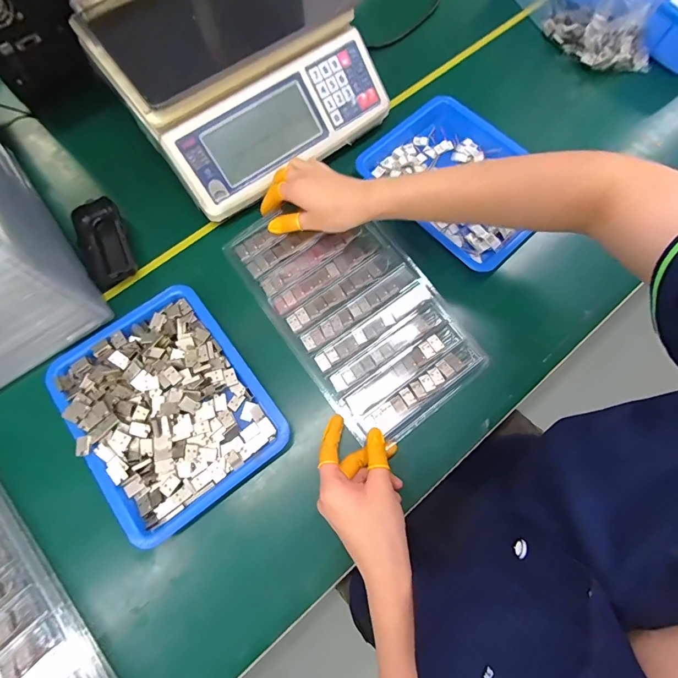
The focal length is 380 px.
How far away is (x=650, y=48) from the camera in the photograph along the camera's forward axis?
0.529m

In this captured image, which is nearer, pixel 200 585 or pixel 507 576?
pixel 507 576

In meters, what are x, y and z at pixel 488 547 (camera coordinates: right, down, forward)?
(0.102, 0.142, 0.259)

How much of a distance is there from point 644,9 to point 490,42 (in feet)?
0.599

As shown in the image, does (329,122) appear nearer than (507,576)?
No

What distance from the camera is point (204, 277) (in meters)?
0.456

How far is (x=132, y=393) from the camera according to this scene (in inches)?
14.92

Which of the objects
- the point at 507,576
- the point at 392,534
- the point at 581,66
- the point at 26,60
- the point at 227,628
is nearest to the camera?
the point at 507,576

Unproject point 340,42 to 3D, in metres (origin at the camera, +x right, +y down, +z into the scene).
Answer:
(0.002, -0.350, 0.449)

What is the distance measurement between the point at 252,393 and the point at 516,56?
0.599 metres

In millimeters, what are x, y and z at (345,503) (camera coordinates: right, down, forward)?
(6, 139, 321)

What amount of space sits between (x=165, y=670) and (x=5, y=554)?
0.177 m

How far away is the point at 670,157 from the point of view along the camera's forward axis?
0.546m

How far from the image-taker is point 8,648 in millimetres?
320

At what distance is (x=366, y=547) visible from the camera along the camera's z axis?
1.017 feet

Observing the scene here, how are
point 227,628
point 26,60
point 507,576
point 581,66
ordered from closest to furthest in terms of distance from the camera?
point 507,576, point 227,628, point 26,60, point 581,66

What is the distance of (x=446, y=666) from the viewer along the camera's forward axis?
0.758 feet

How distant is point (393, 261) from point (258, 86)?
0.834ft

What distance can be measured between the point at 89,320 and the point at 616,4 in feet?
2.513

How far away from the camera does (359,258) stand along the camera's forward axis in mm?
449

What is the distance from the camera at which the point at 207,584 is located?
1.177ft

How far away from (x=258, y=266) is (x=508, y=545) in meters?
0.362

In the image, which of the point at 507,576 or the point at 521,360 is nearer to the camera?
the point at 507,576
